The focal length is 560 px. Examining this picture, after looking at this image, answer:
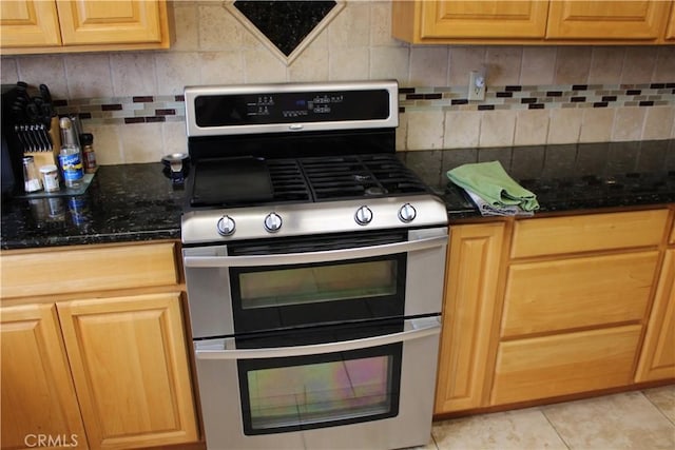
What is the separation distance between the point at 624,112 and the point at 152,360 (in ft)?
6.46

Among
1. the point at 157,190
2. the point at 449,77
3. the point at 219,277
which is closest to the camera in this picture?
the point at 219,277

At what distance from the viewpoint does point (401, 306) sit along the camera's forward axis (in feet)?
5.32

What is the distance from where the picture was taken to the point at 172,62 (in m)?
1.88

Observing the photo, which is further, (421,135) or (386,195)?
(421,135)

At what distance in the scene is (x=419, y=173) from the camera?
1.90 metres

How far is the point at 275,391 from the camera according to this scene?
1672 millimetres

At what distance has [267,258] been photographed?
144 cm

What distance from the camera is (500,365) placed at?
186 cm

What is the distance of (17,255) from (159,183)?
488 millimetres

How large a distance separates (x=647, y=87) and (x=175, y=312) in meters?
1.96

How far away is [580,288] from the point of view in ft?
5.87

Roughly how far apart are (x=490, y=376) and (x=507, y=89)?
1.05 m

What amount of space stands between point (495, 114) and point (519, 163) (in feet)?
0.79

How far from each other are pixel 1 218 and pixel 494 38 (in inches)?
59.5

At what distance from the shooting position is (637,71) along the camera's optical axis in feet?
7.16

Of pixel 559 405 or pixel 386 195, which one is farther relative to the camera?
pixel 559 405

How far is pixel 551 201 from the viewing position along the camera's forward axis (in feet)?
5.41

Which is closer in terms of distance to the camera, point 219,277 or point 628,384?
point 219,277

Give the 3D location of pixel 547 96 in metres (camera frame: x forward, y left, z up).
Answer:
(2.15, -0.81, 0.49)

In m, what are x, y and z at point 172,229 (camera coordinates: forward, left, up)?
(1.47, 0.43, -0.01)

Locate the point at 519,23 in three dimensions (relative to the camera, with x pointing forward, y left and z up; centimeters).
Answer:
(171, -55, 61)

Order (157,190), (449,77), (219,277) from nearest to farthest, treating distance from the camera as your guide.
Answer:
(219,277) < (157,190) < (449,77)
